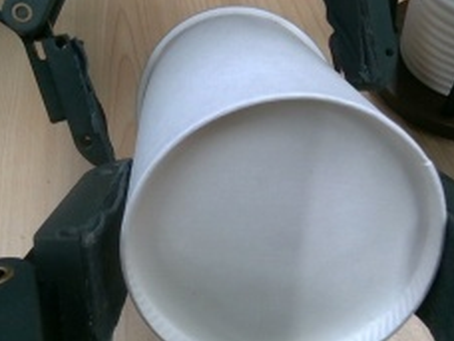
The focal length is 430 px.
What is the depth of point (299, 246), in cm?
7.4
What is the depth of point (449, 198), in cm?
8.0
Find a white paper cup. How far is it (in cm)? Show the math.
Location: (285, 222)
Opposite edges: (133, 177), (445, 217)
Span in pixels = √((445 − 133)² + (217 − 177)²) = 315 px
Real span ≈ 5.2 cm
Depth = focal length × real span ÷ span in pixels = 430 × 5.2 ÷ 315 = 7.1 cm
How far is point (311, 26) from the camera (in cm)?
27.2
